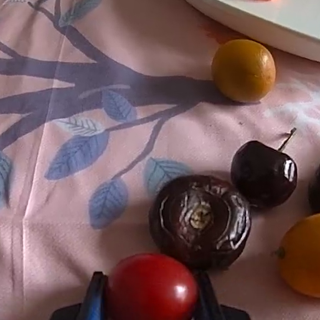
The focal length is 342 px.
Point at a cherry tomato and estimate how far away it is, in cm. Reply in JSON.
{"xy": [151, 295], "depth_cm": 10.2}
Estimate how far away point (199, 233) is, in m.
0.125
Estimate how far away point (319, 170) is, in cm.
14.4
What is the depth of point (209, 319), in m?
0.093
